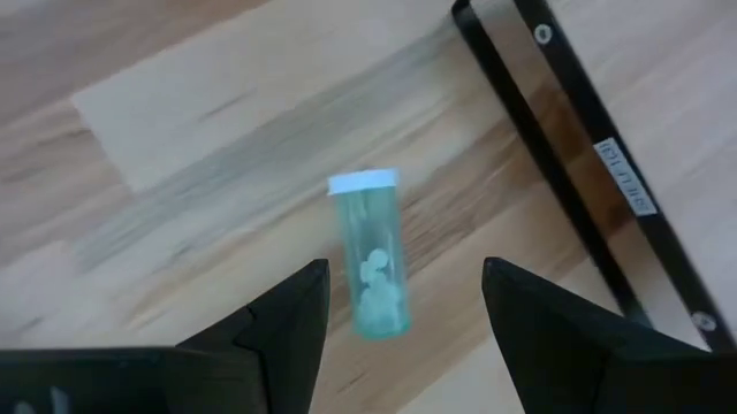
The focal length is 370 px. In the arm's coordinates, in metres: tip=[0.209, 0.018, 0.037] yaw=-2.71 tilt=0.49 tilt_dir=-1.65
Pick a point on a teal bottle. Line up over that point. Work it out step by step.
Teal bottle: pixel (374, 259)
Where the gripper would land: (372, 266)
Offset right in the picture ≈ 0.001 m
Offset up in the picture ≈ 0.003 m
Picture right, in the arm's axes = (cos(yaw), sin(yaw)) = (cos(-2.71), sin(-2.71)) = (-0.908, -0.418)
Picture up, in the arm's axes = (-sin(yaw), cos(yaw)) = (0.418, -0.908)
Move = offset right × picture right + offset up × picture up = 0.001 × (-0.908, -0.418) + 0.003 × (0.418, -0.908) = (0.000, -0.003) m
New position = tip + move = (0.209, 0.018) + (0.000, -0.003) = (0.209, 0.015) m
Length of the move = √(0.000² + (-0.003)²) = 0.003 m
Lined up to begin with (within 0.02 m)? 0.003 < 0.02, so yes
